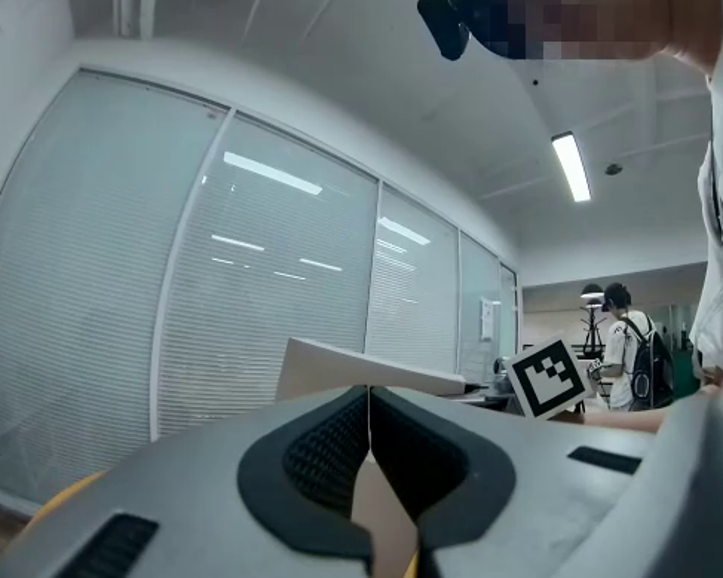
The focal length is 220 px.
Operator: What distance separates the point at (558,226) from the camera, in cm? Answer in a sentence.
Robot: The camera is separated from the point at (558,226) by 302.8 cm.
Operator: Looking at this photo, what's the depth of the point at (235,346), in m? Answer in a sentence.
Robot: The range from the camera to the point at (235,346) is 0.975 m.
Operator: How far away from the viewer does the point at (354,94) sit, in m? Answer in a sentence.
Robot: The z-distance from the camera to the point at (354,94) is 1.527 m.
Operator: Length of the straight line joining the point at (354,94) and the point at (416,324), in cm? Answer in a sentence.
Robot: Between the point at (354,94) and the point at (416,324), the distance is 201.1 cm.
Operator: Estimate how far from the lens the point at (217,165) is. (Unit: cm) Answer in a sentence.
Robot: Seen from the camera, the point at (217,165) lies at a depth of 94.3 cm.
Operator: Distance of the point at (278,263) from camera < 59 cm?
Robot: No
